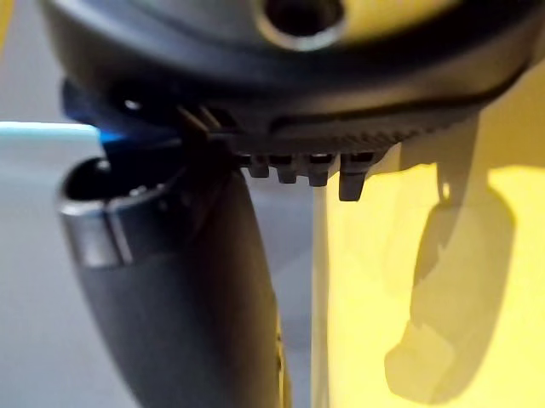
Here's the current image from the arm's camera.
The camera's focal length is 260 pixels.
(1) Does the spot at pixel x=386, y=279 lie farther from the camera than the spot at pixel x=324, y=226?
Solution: Nope.
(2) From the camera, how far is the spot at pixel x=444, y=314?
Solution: 88 mm.
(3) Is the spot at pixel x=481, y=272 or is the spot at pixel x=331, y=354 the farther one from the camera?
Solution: The spot at pixel x=331, y=354.
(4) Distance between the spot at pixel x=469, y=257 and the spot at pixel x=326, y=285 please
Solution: 60 mm.
